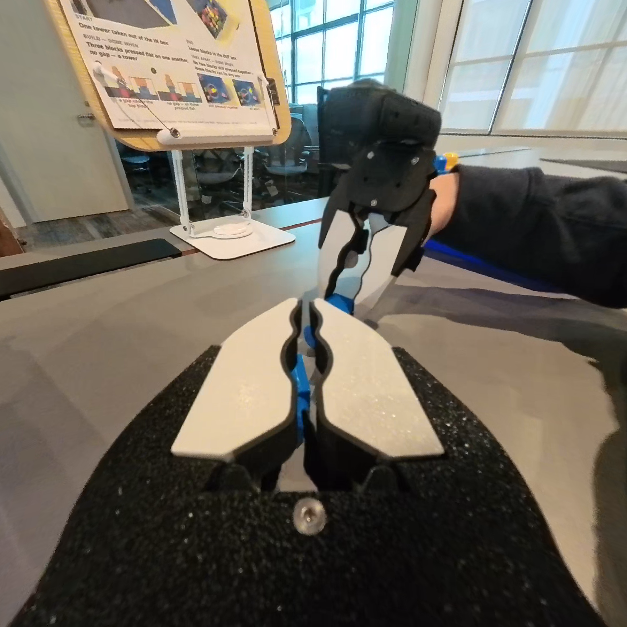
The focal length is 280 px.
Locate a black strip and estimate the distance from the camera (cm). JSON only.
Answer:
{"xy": [73, 262], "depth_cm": 42.2}

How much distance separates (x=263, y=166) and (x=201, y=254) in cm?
350.4

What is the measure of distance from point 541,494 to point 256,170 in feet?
13.266

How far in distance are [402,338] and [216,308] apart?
209 millimetres

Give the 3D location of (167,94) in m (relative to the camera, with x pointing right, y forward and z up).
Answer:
(-0.197, 0.379, 0.293)

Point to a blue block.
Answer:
(339, 301)

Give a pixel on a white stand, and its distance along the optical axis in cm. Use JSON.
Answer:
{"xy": [235, 237], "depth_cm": 51.4}

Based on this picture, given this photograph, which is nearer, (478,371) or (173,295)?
(478,371)

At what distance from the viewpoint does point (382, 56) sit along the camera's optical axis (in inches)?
155.90

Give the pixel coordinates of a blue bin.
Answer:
[453, 249]

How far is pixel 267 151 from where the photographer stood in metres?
3.477

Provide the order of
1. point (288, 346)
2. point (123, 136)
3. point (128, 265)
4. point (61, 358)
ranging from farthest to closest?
point (128, 265), point (123, 136), point (61, 358), point (288, 346)

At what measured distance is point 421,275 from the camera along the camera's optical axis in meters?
0.411

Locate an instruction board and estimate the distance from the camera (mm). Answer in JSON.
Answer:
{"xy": [174, 59], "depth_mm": 383}

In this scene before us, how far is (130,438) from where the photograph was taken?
6.5 cm

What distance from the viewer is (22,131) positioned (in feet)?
8.196

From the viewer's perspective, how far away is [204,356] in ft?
0.295

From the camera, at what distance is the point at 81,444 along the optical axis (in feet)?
0.592

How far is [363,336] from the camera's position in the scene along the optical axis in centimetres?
10.1

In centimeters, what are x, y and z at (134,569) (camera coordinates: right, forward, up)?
(-2.8, 4.2, -4.0)

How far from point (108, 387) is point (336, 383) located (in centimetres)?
22.5

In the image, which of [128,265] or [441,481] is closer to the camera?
[441,481]
